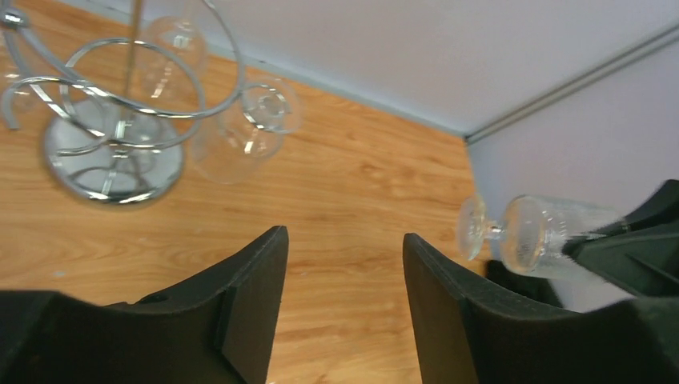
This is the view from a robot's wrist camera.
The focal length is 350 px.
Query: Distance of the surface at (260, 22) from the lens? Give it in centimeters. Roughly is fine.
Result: 54 centimeters
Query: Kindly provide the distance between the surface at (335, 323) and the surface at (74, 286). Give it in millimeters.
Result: 333 millimeters
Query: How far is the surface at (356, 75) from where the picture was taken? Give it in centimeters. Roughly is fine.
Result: 69 centimeters
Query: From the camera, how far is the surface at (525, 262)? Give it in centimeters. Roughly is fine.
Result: 27 centimeters
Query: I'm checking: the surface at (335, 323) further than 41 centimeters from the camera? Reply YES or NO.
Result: YES
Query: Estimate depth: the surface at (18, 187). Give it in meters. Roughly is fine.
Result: 0.36 meters
